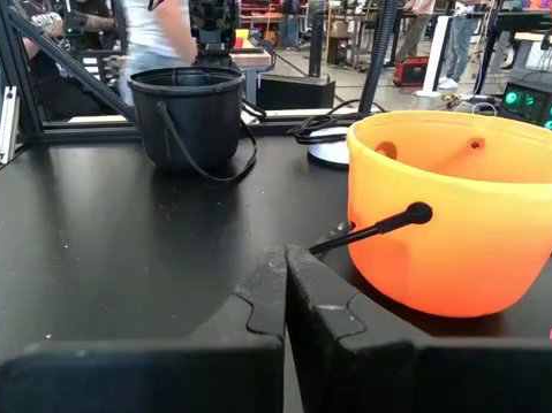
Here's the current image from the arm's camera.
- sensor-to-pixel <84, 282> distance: 335 millimeters
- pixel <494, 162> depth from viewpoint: 362 millimeters
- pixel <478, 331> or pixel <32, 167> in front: Pixel <478, 331>
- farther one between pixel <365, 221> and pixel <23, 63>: Pixel <23, 63>
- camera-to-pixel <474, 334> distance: 302 millimeters
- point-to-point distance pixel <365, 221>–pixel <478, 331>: 122 millimeters
